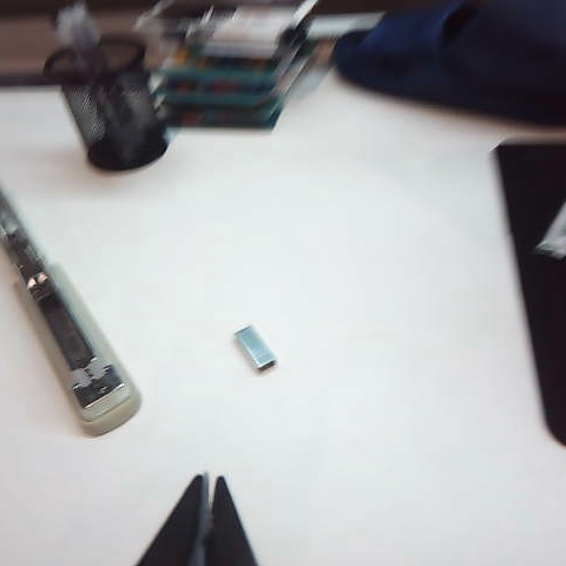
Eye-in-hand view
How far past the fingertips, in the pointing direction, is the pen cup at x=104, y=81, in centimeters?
41.4 cm
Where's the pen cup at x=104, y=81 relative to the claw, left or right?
Left
